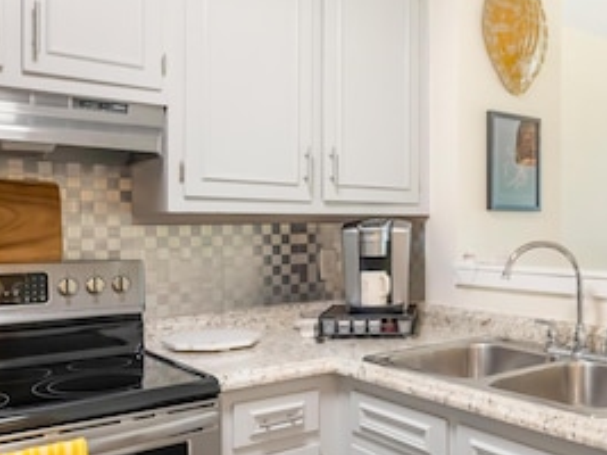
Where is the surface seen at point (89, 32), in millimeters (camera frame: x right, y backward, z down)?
(-534, -1885, -506)

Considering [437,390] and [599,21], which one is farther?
[599,21]

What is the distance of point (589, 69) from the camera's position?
143 inches

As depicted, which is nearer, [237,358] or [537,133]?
[237,358]

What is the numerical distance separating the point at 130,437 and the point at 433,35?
1.71 metres

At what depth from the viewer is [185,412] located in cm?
162

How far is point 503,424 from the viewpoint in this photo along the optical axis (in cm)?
144

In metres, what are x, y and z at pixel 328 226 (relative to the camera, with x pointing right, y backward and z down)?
(0.11, -2.62, -0.01)

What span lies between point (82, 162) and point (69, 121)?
351mm

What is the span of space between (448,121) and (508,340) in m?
0.82

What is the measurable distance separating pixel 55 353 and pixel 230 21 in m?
1.06

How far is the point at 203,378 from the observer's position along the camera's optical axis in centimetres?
168

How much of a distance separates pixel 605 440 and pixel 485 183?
4.59 ft

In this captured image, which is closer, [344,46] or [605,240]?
[344,46]

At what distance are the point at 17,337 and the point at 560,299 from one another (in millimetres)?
1535

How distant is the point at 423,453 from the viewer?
1640mm

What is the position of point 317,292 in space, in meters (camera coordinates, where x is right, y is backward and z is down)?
(0.07, -2.60, 0.24)

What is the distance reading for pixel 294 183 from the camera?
2.20m

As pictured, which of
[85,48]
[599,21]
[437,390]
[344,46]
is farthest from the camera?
[599,21]

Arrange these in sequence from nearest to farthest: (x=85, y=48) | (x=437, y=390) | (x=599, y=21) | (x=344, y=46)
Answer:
(x=437, y=390), (x=85, y=48), (x=344, y=46), (x=599, y=21)

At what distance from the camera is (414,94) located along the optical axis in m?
2.47

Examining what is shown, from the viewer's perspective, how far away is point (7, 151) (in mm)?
1987

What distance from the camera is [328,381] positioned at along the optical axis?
6.36 feet
